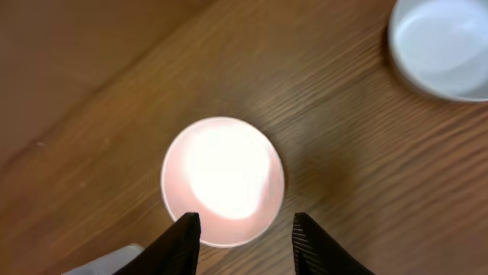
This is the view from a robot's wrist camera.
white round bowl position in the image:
<447, 46>
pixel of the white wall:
white wall not found
